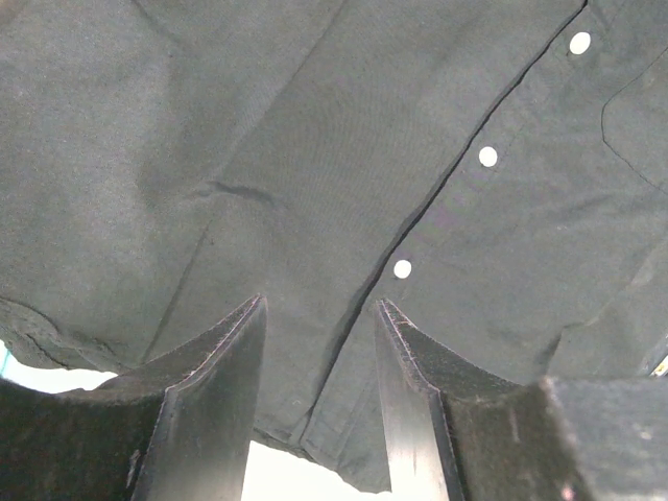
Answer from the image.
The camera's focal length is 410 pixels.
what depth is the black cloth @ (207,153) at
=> approx. 8.4 in
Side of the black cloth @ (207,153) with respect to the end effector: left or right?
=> left
